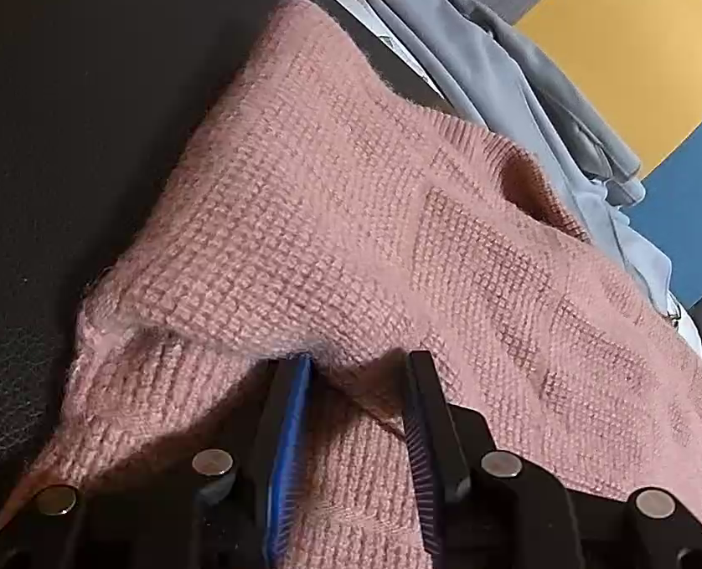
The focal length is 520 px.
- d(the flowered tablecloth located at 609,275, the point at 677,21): not found
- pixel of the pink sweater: 367,222
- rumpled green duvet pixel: no rumpled green duvet in view
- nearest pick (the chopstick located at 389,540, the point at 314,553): chopstick not found
